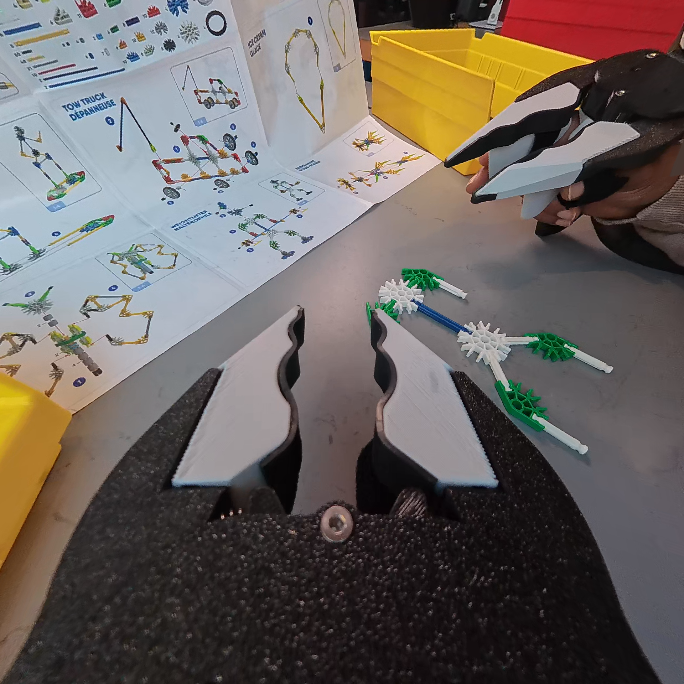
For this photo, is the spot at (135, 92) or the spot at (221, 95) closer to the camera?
The spot at (135, 92).
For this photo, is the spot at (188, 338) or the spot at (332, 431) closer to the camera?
The spot at (332, 431).
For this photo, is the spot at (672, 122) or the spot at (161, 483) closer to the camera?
The spot at (161, 483).
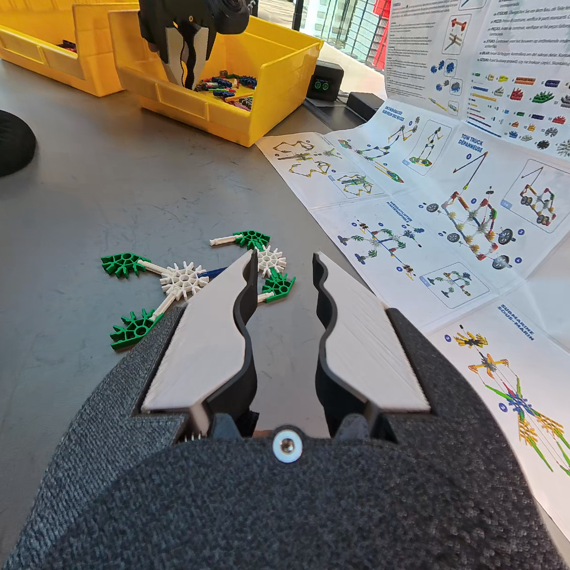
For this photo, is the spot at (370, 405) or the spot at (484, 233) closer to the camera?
The spot at (370, 405).
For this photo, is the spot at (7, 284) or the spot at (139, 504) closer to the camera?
The spot at (139, 504).
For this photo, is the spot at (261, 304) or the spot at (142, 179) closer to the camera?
The spot at (261, 304).
